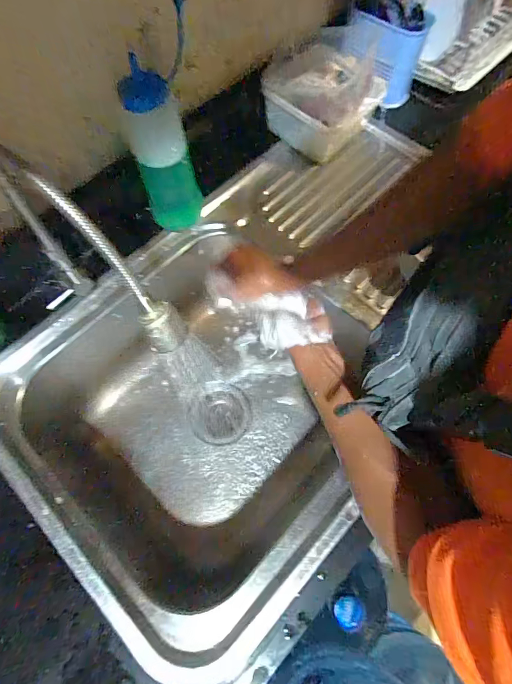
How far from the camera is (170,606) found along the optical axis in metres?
0.43

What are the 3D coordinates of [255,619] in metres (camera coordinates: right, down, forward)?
(-0.001, 0.314, 0.423)

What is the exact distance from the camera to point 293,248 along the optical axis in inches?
24.32

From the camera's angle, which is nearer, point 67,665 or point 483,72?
point 67,665

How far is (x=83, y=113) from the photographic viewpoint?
19.09 inches

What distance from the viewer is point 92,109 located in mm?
491

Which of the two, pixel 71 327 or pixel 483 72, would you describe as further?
pixel 483 72

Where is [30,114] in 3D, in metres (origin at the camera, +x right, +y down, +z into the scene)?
(-0.273, -0.276, 0.444)

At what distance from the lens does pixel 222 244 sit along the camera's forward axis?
64.7cm

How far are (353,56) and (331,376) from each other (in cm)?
60.9

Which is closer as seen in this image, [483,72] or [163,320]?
[163,320]

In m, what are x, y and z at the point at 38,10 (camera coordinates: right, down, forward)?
(-0.232, -0.353, 0.391)

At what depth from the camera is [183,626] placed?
16.45 inches

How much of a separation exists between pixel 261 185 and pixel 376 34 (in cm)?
32.0

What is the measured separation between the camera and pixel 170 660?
1.314 feet

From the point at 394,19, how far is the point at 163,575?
0.93 metres

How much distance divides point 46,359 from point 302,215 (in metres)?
0.47

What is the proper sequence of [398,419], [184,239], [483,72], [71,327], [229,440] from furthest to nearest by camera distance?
[483,72]
[229,440]
[184,239]
[71,327]
[398,419]

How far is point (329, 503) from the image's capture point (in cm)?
46.5

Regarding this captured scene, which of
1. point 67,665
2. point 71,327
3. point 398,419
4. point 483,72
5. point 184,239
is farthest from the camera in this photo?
point 483,72

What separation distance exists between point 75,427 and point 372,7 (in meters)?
0.86

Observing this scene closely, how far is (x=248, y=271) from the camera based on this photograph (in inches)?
19.63

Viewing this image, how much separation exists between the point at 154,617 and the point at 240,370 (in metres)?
0.42
